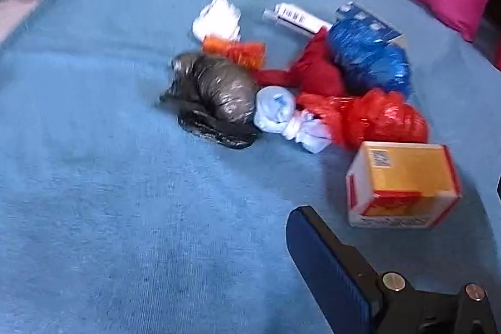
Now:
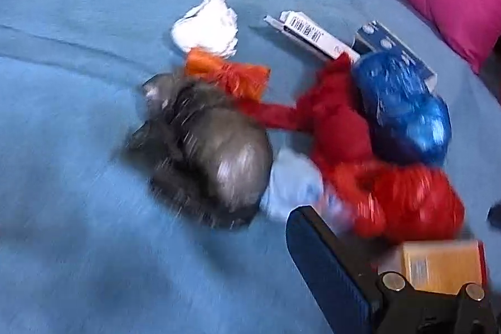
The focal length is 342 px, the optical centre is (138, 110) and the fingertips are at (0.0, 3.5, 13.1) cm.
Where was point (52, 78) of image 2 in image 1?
[105, 64]
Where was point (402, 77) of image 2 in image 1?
[361, 33]
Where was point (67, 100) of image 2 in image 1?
[118, 77]
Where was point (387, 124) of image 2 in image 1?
[353, 68]
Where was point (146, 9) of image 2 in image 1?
[173, 15]
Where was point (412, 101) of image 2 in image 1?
[371, 49]
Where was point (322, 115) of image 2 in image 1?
[303, 69]
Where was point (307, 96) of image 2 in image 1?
[297, 62]
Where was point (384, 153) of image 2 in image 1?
[355, 91]
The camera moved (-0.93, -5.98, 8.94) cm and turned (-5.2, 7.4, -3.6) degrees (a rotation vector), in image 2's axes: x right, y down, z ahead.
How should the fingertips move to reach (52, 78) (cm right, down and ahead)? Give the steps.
In image 1: (105, 64)
Lens distortion: small
With the camera's turn undone = (105, 64) rotated by (5.2, -7.4, 3.6) degrees = (63, 27)
Disparity in y = 27 - 78 = -51 px
Pixels from centre = 27 - 110 = -83 px
Depth = (focal length * move down - pixels from centre * move ahead) / disparity = (342 * (-5.98) - (-83) * 8.94) / (-51) = (-2045.16 - (-742.02)) / (-51) = -1303.14 / (-51) = 25.6 cm
Right of the camera ~ -6.6 cm
Down from the camera ~ -2.5 cm
Offset = (right, down, depth) - fingertips = (-6.6, -2.5, 25.6) - (0.0, 3.5, 13.1) = (-6.6, -6.0, 12.5) cm
Would closing now pinch that exact spot? no
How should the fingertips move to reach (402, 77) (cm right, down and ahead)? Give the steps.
In image 1: (361, 33)
Lens distortion: too large to triangulate
Depth ~ 18.5 cm
Right of the camera ~ 18.4 cm
Down from the camera ~ -2.3 cm
Offset = (right, down, depth) - fingertips = (18.4, -2.3, 18.5) - (0.0, 3.5, 13.1) = (18.4, -5.8, 5.4) cm
Would closing now pinch that exact spot? no
